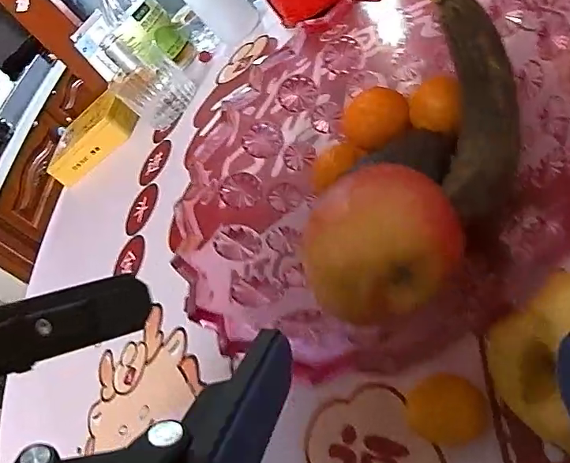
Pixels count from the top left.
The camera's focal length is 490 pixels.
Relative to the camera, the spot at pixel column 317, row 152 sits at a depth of 33.7 centimetres.
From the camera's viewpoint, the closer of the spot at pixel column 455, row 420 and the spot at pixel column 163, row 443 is the spot at pixel column 163, row 443.
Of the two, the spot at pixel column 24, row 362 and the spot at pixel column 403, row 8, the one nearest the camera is the spot at pixel column 24, row 362.
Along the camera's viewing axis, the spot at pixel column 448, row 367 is 21.9 centimetres out.
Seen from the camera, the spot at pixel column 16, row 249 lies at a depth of 130.1 centimetres.
